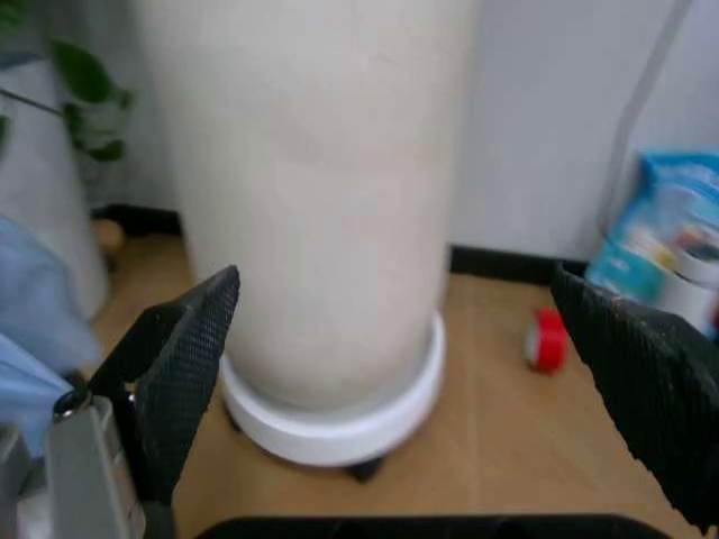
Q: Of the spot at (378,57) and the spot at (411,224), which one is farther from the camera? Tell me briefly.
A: I think the spot at (411,224).
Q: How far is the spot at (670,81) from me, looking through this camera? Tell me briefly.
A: It's roughly 71.0 centimetres from the lens.
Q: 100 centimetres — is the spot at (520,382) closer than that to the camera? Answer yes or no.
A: yes
